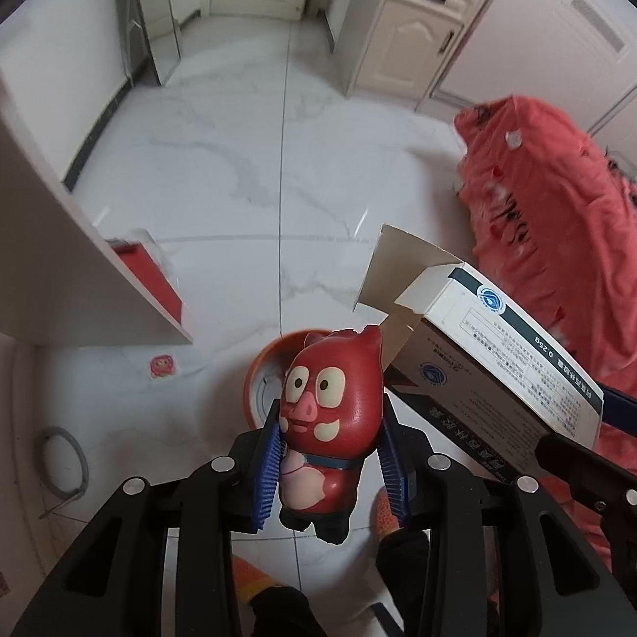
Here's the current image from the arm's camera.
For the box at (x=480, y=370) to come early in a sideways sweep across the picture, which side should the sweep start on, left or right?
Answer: right
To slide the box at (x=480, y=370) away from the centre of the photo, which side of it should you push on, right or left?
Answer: left
